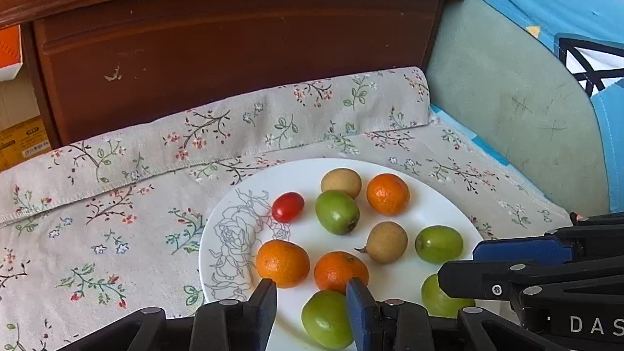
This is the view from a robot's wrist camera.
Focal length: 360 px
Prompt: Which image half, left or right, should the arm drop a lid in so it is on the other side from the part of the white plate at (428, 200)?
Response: Left.

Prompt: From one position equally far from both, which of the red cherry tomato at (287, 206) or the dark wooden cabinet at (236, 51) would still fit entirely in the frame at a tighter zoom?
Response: The red cherry tomato.

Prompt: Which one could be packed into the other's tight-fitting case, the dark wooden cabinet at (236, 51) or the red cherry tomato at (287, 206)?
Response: The red cherry tomato.

